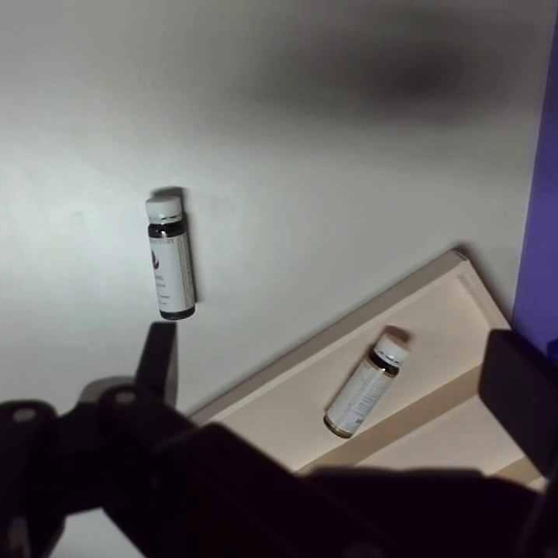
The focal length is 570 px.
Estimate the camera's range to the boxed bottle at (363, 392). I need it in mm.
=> 386 mm.
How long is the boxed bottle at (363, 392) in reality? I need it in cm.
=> 8.5 cm.
